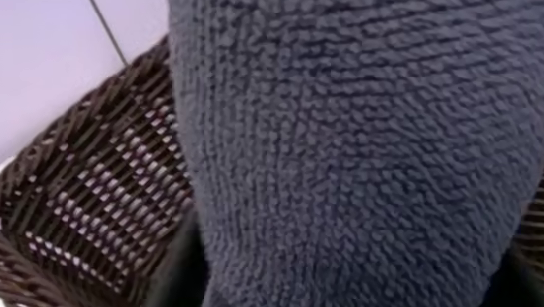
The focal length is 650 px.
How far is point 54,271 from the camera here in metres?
0.305

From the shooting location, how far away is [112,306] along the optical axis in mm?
321

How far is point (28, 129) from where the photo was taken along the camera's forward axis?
56.7 cm

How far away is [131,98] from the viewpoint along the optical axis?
13.63 inches

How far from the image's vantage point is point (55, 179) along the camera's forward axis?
1.061 feet

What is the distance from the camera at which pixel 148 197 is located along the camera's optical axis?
1.176 feet

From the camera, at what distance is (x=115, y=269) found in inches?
13.56

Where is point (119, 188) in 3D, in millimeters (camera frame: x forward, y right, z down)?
(347, -82, 19)

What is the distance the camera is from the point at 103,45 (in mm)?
586

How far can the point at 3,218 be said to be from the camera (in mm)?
304
